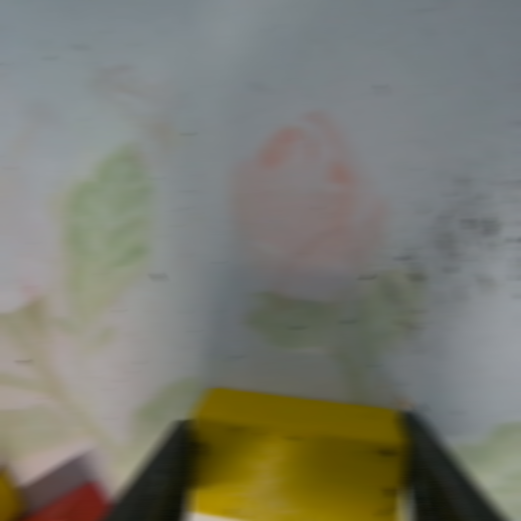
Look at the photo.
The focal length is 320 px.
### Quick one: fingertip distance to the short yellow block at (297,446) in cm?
1.2

